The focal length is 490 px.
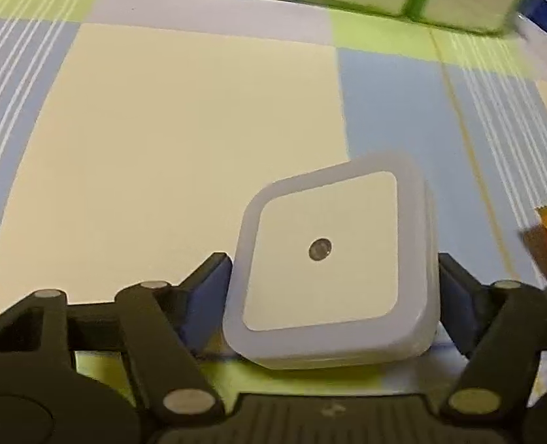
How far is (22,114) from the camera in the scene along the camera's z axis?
0.20 m

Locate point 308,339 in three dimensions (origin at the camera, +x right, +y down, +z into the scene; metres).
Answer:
(0.008, 0.031, 0.124)

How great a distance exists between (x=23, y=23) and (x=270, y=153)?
159mm

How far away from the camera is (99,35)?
0.772ft

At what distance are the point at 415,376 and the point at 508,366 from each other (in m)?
0.11

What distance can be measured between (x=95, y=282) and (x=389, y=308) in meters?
0.11

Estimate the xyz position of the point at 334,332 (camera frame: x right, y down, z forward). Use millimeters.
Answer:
(15, 28, 121)

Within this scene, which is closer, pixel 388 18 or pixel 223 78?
pixel 223 78

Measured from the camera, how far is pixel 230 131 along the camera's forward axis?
8.64 inches

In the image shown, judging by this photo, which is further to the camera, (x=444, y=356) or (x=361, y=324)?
(x=444, y=356)

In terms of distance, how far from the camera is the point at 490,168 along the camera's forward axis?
0.24 m

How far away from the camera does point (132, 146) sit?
0.20 meters

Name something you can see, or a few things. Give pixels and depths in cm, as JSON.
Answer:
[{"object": "checked tablecloth", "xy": [150, 122], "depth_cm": 21.3}, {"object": "white square night light", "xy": [329, 268], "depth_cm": 13.3}]

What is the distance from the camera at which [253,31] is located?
0.26 metres

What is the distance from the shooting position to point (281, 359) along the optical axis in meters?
0.13

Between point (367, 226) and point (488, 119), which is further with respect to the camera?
point (488, 119)

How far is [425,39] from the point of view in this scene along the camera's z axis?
29.1 centimetres

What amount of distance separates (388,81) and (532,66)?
133 millimetres
